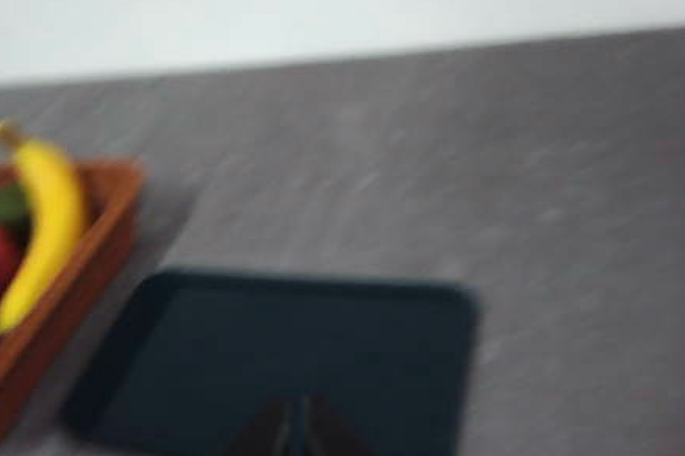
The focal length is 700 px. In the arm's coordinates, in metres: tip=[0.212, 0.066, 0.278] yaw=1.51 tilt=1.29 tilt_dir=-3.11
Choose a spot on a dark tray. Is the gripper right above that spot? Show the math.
Dark tray: at (280, 370)
Spot straight below the gripper: below the picture
Error right in the picture ≈ -0.081 m
Error up in the picture ≈ 0.242 m
Picture right, in the arm's axes = (cos(yaw), sin(yaw)) = (cos(1.51), sin(1.51)) = (0.061, 0.998)
Picture up, in the arm's axes = (-sin(yaw), cos(yaw)) = (-0.998, 0.061)
Move = error right × picture right + error up × picture up = -0.081 × (0.061, 0.998) + 0.242 × (-0.998, 0.061) = (-0.246, -0.066) m
New position = tip + move = (0.212, 0.066) + (-0.246, -0.066) = (-0.034, 0.000) m
Distance to move = √((-0.246)² + (-0.066)²) = 0.255 m
Lined up (within 0.02 m)? 0.255 ≥ 0.02, so no
